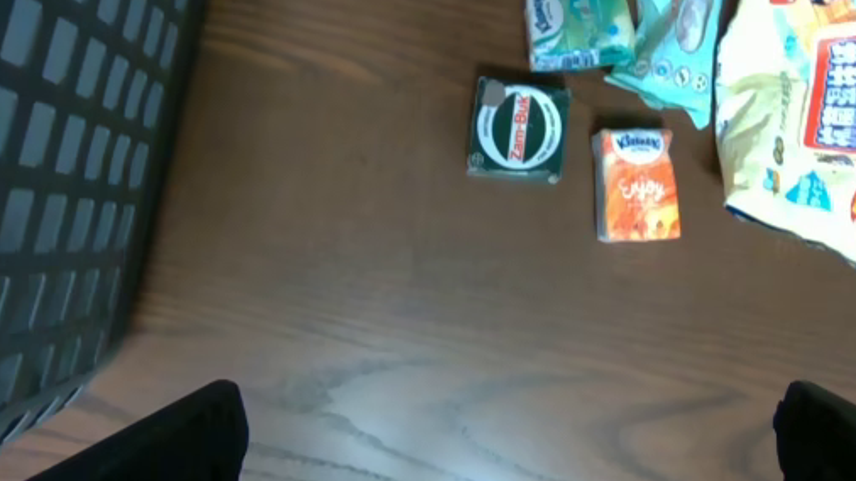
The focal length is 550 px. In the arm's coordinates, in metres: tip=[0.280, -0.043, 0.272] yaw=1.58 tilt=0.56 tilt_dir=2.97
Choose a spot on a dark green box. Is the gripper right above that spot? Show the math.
Dark green box: at (518, 129)
Spot straight below the gripper: (458, 306)
Offset right in the image ≈ 0.037 m
Offset up in the image ≈ 0.118 m
Image right, in the arm's axes = (cos(yaw), sin(yaw)) = (cos(1.58), sin(1.58)) = (-0.009, 1.000)
Image up, in the arm's axes = (-sin(yaw), cos(yaw)) = (-1.000, -0.009)
Move = offset right × image right + offset up × image up = 0.037 × (-0.009, 1.000) + 0.118 × (-1.000, -0.009) = (-0.118, 0.036) m
Goal = tip + move = (0.280, -0.043) + (-0.118, 0.036) = (0.162, -0.007) m
Distance to move = √((-0.118)² + 0.036²) = 0.123 m
Lined up (within 0.02 m)? 0.123 ≥ 0.02, so no
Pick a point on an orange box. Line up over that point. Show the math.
Orange box: at (636, 185)
Spot straight below the gripper: (458, 306)
Offset right in the image ≈ 0.114 m
Offset up in the image ≈ 0.081 m
Image right, in the arm's axes = (cos(yaw), sin(yaw)) = (cos(1.58), sin(1.58)) = (-0.009, 1.000)
Image up, in the arm's axes = (-sin(yaw), cos(yaw)) = (-1.000, -0.009)
Move = offset right × image right + offset up × image up = 0.114 × (-0.009, 1.000) + 0.081 × (-1.000, -0.009) = (-0.082, 0.113) m
Goal = tip + move = (0.280, -0.043) + (-0.082, 0.113) = (0.198, 0.070) m
Distance to move = √((-0.082)² + 0.113²) = 0.140 m
Lined up already (within 0.02 m)? 0.140 ≥ 0.02, so no
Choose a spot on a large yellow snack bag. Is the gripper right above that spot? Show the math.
Large yellow snack bag: at (807, 92)
Spot straight below the gripper: (458, 306)
Offset right in the image ≈ 0.239 m
Offset up in the image ≈ 0.151 m
Image right, in the arm's axes = (cos(yaw), sin(yaw)) = (cos(1.58), sin(1.58)) = (-0.009, 1.000)
Image up, in the arm's axes = (-sin(yaw), cos(yaw)) = (-1.000, -0.009)
Move = offset right × image right + offset up × image up = 0.239 × (-0.009, 1.000) + 0.151 × (-1.000, -0.009) = (-0.153, 0.238) m
Goal = tip + move = (0.280, -0.043) + (-0.153, 0.238) = (0.127, 0.195) m
Distance to move = √((-0.153)² + 0.238²) = 0.283 m
Lined up (within 0.02 m)? 0.283 ≥ 0.02, so no
